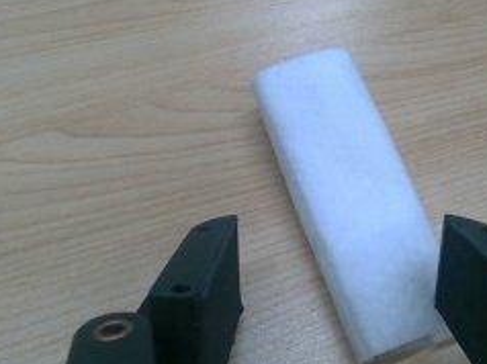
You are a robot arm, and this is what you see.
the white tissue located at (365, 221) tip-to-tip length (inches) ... 3.5
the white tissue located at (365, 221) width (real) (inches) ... 1.2
